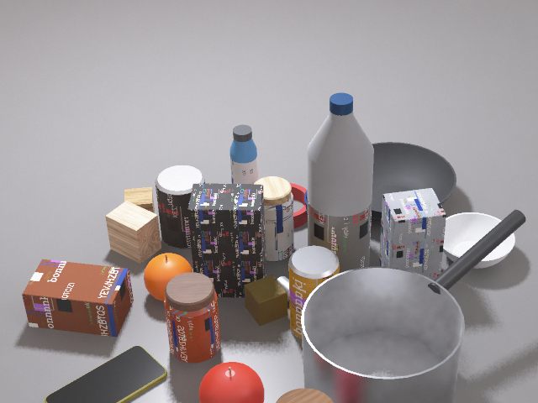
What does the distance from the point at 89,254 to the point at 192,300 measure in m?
0.309

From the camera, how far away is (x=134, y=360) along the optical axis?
135.1cm

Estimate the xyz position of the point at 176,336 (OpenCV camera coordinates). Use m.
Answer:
(-0.120, 0.176, 1.325)

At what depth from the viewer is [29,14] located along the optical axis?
220.9 cm

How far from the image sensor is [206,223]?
1.378m

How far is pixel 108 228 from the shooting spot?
1527 millimetres

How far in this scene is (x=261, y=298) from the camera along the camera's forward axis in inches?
54.66

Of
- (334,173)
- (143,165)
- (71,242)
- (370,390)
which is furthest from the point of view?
(143,165)

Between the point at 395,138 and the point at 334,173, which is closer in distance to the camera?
the point at 334,173

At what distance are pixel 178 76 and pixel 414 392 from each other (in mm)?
975

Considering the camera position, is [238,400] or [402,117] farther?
[402,117]

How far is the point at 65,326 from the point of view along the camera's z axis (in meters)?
1.405

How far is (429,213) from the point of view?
1.384m

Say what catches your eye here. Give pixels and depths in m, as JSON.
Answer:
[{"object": "pot", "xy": [390, 330], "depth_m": 1.384}]

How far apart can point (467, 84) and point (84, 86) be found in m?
0.732

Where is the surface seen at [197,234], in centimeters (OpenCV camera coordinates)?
(-9.8, 4.5, 139.1)

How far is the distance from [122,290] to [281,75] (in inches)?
27.91

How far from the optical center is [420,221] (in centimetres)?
138.1
